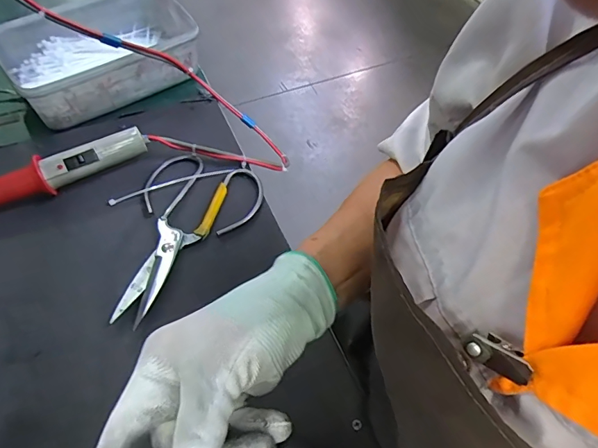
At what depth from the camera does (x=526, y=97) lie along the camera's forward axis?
0.198m

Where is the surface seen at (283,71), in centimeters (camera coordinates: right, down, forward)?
(-6.1, -60.5, 172.1)

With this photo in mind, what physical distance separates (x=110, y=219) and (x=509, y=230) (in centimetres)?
38.2

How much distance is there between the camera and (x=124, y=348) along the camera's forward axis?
1.194 ft

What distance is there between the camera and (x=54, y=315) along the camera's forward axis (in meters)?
0.388

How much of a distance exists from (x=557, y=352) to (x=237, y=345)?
0.144 m

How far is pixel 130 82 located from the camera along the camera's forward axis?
51.7cm

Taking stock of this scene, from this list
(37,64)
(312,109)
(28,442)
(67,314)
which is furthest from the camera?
(312,109)

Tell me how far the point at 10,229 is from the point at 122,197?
4.54 inches

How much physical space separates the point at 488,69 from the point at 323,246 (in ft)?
0.473

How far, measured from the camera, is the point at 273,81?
1679mm

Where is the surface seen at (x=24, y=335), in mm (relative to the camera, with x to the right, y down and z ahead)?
(-238, 97, 373)

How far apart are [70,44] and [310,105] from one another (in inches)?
44.26

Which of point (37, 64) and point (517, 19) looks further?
point (37, 64)

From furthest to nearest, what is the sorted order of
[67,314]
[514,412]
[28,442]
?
[67,314]
[28,442]
[514,412]

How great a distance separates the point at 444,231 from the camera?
0.702 feet

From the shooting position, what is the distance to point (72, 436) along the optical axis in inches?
12.91

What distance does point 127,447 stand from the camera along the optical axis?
229 mm

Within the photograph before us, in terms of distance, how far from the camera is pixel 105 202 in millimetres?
453

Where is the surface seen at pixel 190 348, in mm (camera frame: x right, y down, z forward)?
(-58, 67, 234)

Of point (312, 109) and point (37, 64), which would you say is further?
point (312, 109)

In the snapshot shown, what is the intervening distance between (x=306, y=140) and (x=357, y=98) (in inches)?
11.72

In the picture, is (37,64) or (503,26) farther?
(37,64)
